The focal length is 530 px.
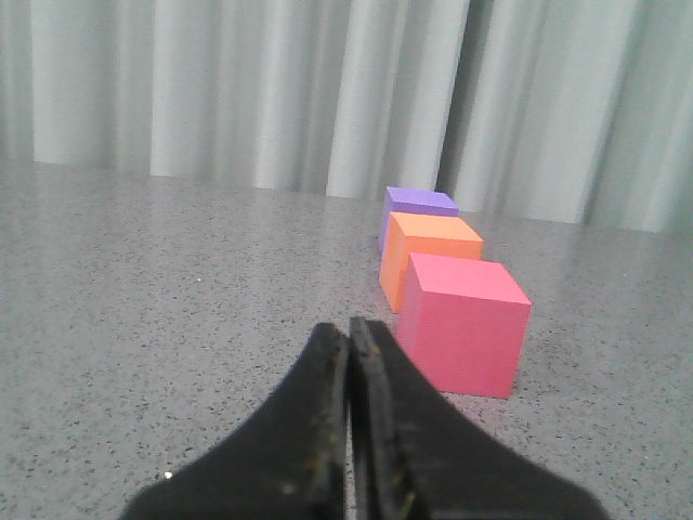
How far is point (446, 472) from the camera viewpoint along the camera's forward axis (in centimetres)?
6.4

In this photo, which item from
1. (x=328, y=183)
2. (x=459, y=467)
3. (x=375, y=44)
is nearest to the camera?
(x=459, y=467)

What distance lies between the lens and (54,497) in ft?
0.663

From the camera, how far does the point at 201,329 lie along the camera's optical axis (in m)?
0.333

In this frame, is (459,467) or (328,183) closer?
(459,467)

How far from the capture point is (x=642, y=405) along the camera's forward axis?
0.316m

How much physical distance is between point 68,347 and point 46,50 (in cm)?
47.6

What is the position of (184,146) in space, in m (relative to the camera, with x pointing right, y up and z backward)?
(-0.212, 0.116, -0.694)

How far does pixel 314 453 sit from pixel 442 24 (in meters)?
0.664

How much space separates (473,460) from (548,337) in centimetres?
34.6

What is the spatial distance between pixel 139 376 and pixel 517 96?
600 millimetres

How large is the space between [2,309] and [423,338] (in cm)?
25.5

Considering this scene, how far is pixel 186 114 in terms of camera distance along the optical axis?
2.238 feet

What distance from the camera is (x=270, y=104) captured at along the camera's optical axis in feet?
2.193

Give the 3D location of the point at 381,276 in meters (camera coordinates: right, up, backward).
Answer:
(0.028, -0.034, -0.440)

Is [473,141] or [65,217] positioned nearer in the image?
[65,217]

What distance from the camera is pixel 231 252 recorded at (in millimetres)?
466

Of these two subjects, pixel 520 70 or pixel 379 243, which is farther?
pixel 520 70

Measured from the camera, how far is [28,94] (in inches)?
25.75

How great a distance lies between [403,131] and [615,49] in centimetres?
27.7

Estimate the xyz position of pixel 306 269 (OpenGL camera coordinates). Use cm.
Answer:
(-3.4, -2.8, -45.0)

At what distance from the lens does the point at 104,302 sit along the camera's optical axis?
1.150 feet

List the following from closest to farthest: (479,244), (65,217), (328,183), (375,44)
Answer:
1. (479,244)
2. (65,217)
3. (375,44)
4. (328,183)
